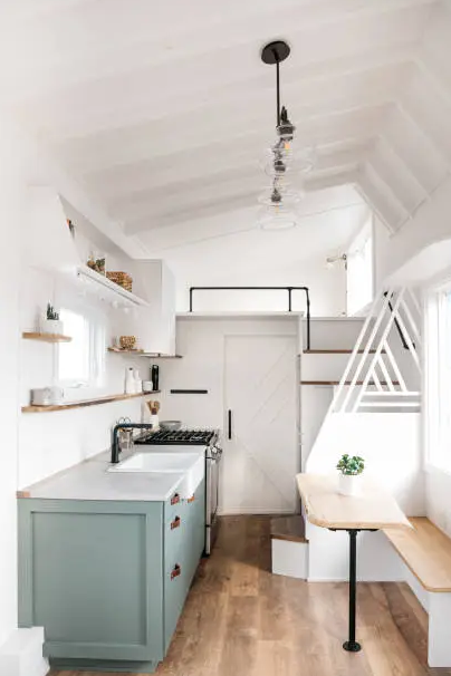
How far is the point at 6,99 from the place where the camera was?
2.52 metres

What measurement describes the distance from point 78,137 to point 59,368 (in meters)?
1.30

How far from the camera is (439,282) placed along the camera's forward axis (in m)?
4.11

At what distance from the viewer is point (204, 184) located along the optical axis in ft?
13.5

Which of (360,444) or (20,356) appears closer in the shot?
(20,356)

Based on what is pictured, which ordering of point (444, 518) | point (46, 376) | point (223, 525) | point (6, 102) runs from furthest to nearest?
point (223, 525) → point (444, 518) → point (46, 376) → point (6, 102)

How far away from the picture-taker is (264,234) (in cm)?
680

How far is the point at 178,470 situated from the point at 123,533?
0.77 m

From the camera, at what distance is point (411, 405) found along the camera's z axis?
14.0 feet

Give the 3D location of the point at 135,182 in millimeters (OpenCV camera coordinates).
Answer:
(-591, -1025, 3729)

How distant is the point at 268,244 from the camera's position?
7.07 m

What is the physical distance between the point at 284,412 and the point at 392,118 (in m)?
3.33

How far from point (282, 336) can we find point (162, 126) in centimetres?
334

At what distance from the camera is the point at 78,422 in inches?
143

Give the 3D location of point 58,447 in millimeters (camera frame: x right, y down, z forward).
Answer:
(-968, 638, 3287)

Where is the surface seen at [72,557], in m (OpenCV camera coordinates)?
(-0.74, 1.06, 2.73)

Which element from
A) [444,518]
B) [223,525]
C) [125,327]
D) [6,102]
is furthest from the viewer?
[223,525]

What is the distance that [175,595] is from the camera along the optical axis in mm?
3010

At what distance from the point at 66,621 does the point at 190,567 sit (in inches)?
40.6

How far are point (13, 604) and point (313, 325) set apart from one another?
368 centimetres

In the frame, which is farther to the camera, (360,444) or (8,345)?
(360,444)

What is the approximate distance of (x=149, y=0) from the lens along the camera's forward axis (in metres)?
2.11

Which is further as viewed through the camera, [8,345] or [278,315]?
[278,315]
